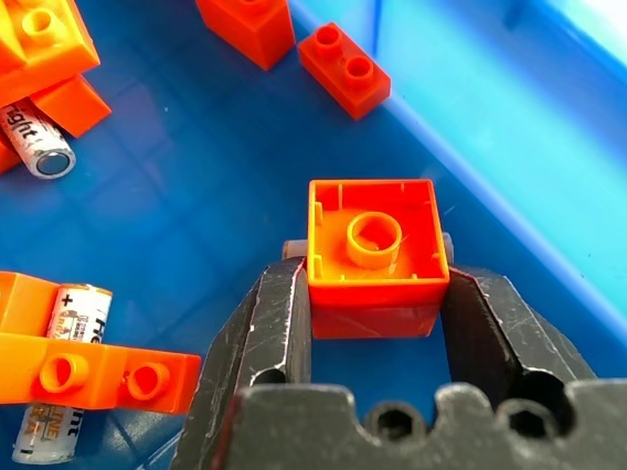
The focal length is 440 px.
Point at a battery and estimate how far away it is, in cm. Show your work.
Pixel: (44, 151)
Opposite edges: (16, 151), (54, 127)
Apparent size = √((54 − 16)² + (151 − 127)²) = 45 px
Real size ≈ 1.3 cm
Distance = focal length × real size / apparent size = 440 × 1.3 / 45 = 12.7 cm
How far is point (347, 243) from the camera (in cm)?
10.2
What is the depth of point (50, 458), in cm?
10.8
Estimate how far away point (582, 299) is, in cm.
11.3
